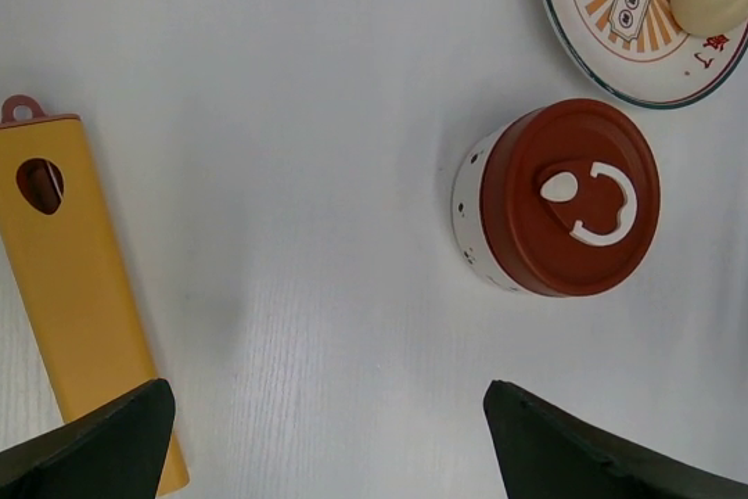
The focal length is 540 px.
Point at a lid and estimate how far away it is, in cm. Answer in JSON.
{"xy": [570, 203], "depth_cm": 30.6}
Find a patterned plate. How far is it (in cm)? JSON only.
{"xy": [619, 33], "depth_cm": 37.9}
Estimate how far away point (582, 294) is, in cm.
31.6
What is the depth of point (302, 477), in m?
0.340
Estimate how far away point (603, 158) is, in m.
0.314
